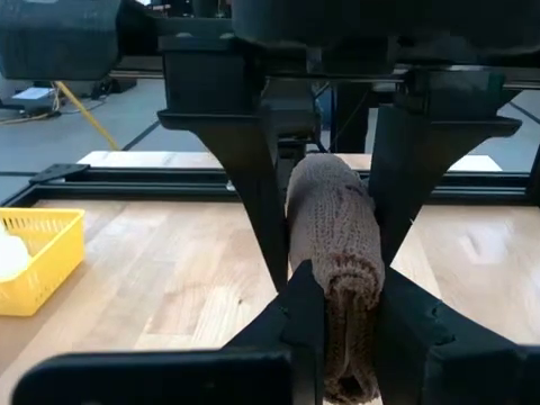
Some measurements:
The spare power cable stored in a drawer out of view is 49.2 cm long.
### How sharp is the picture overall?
Fairly soft, with low detail

### Would you say the point at (469, 180) or the point at (215, 42) is farther from the camera?
point at (469, 180)

### Say how far the brown knitted bar-shaped roll near (333, 243) is from the point at (81, 307). (in centimeters)
36.5

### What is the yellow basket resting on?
The yellow basket is resting on the light wooden tabletop.

### State how much farther from the camera the point at (213, 159) is than the point at (372, 291). (in centimeters)
58.0

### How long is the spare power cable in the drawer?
The spare power cable is 49.2 cm long.

### What is the distance between the camera and the brown knitted bar-shaped roll near (333, 243) in centimeters?
9.6

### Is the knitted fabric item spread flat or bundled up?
It is bundled up into a long, narrow roll.

